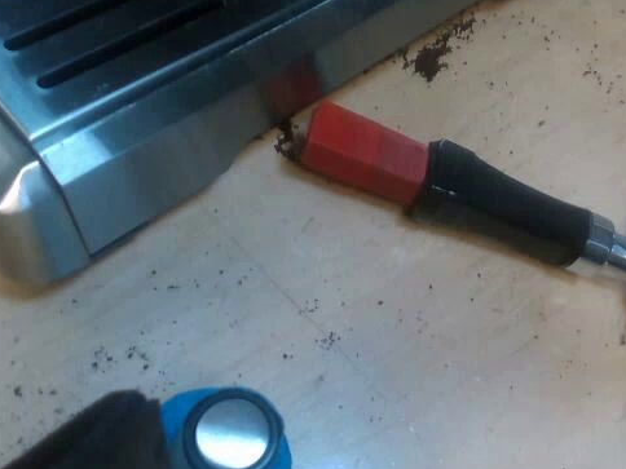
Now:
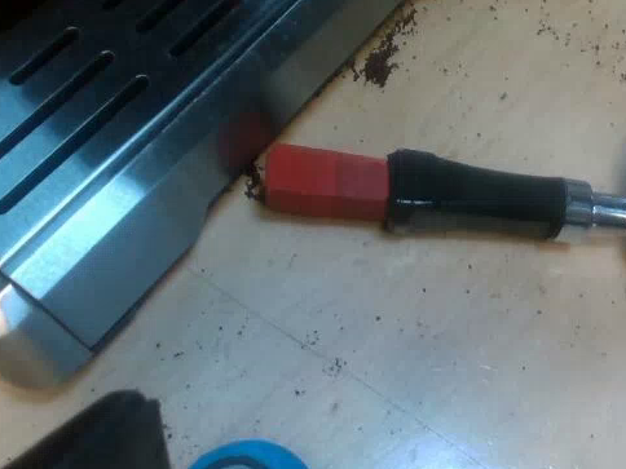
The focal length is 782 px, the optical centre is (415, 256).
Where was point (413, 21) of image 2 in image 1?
[470, 29]
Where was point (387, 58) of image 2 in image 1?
[439, 56]
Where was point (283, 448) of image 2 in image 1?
hidden
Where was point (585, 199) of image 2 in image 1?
[606, 236]
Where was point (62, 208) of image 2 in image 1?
[109, 101]
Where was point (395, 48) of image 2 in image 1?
[448, 49]
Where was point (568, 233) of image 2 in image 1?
[581, 265]
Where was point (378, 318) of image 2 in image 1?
[380, 303]
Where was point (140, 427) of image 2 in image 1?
on the gripper
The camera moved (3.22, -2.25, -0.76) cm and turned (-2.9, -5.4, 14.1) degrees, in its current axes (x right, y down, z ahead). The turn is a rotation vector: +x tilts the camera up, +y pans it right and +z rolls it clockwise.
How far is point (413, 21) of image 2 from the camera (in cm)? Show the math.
In image 1: (470, 29)
Lens distortion: small
Without the rotation = (470, 29) rotated by (2.9, 5.4, -14.1) degrees = (482, -32)
Parallax in x = 482 - 413 = 69 px
Pixels from centre = 482 - 415 = 67 px
Depth = (focal length × move right - pixels from centre × move ahead) / parallax = (782 × 3.22 - 67 × (-0.76)) / 69 = (2518.04 - (-50.92)) / 69 = 2568.96 / 69 = 37.2 cm
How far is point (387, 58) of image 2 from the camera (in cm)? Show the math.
In image 1: (439, 56)
Lens distortion: small
Without the rotation = (439, 56) rotated by (2.9, 5.4, -14.1) degrees = (458, 4)
Parallax in x = 458 - 387 = 71 px
Pixels from centre = 458 - 415 = 43 px
Depth = (focal length × move right - pixels from centre × move ahead) / parallax = (782 × 3.22 - 43 × (-0.76)) / 71 = (2518.04 - (-32.68)) / 71 = 2550.72 / 71 = 35.9 cm
